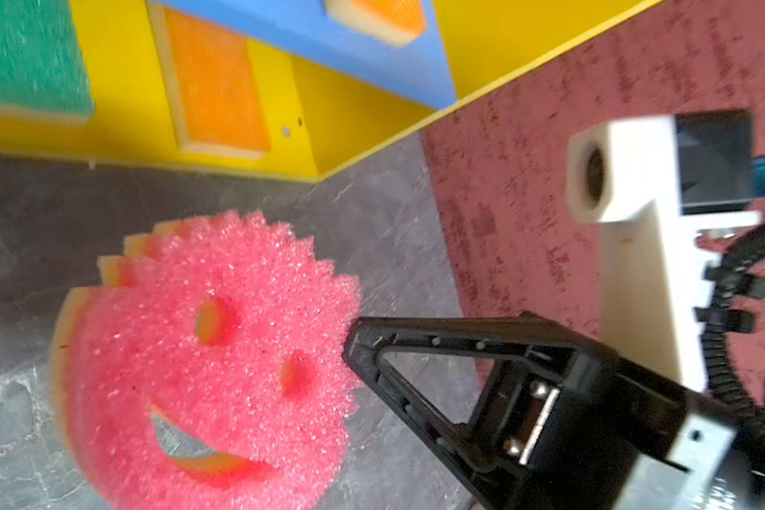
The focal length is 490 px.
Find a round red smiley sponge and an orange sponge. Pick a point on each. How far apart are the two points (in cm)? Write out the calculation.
Round red smiley sponge: pixel (203, 342), depth ≈ 14.7 cm
Orange sponge: pixel (208, 74), depth ≈ 33.0 cm
Gap across the image ≈ 15.9 cm
Depth gap = 33.0 - 14.7 = 18.3 cm
Distance = √(gap across the image² + depth gap²) = √(15.9² + 18.3²) = 24.2 cm
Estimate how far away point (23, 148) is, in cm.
25.5
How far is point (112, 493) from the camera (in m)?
0.129
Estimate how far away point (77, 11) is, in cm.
28.8
